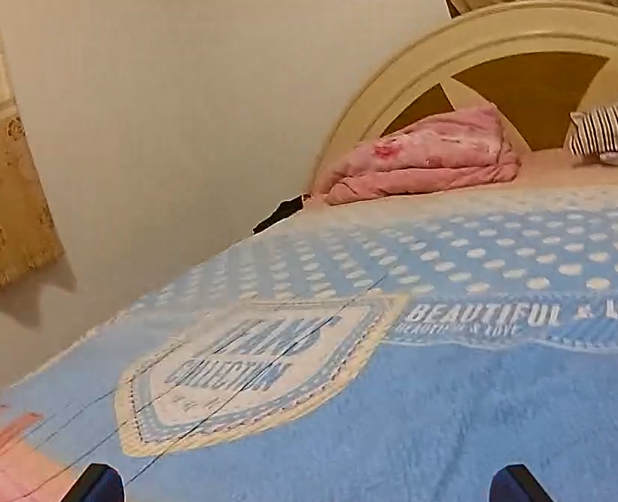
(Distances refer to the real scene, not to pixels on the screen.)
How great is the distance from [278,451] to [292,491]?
0.050 meters

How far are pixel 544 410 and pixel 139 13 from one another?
2.205m

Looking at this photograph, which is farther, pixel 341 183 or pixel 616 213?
pixel 341 183

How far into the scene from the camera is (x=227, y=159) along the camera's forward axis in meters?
2.196

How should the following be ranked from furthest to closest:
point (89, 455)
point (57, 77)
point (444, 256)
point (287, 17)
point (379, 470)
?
point (287, 17), point (57, 77), point (444, 256), point (89, 455), point (379, 470)

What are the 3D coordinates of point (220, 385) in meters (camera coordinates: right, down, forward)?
(-0.092, 0.137, 0.454)

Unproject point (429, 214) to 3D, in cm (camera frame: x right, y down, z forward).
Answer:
(25.0, -8.2, 94.6)

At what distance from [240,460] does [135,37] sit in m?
2.022

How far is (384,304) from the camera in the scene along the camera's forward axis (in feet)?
1.794

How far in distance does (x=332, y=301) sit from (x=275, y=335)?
0.324ft

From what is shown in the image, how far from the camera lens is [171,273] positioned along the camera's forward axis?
1923 millimetres

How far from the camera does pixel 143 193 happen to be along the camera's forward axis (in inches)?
72.04

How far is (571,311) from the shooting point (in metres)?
0.407

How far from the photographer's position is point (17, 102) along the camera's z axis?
1365 millimetres

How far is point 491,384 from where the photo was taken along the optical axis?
1.082 ft

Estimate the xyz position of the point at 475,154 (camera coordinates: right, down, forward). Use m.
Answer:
(0.438, -0.269, 1.164)

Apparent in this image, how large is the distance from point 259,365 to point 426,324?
0.180 m

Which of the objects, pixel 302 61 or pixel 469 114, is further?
pixel 302 61

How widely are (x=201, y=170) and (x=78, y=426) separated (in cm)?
179.7

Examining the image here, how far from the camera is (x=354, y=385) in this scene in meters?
0.384

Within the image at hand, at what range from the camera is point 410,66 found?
1582 mm

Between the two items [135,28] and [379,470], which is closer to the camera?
[379,470]

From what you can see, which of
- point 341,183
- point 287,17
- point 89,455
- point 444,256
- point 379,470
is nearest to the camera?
point 379,470
